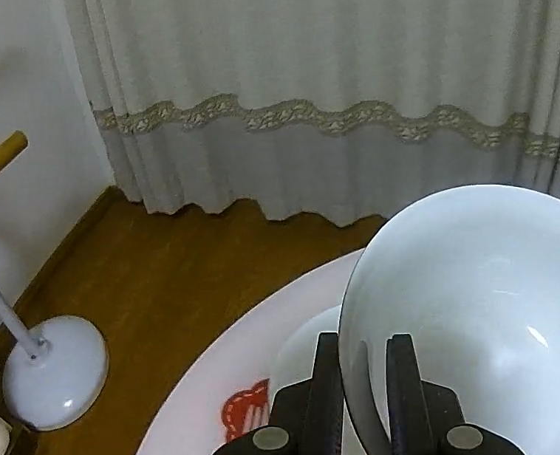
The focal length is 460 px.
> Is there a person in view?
No, nobody in view.
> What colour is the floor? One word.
Brown
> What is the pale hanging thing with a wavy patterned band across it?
It's a curtain.
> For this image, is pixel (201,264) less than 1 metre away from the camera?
nope
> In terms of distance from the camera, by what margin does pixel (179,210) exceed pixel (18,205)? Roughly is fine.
0.4 metres
